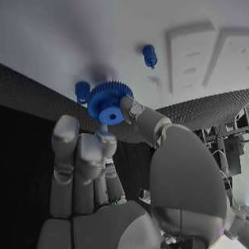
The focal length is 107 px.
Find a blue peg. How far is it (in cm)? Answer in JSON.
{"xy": [149, 55], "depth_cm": 9.5}
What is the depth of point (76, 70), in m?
0.113
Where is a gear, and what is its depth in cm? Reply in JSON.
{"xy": [110, 102], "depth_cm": 11.9}
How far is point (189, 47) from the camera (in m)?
0.088
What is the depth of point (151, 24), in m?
0.074
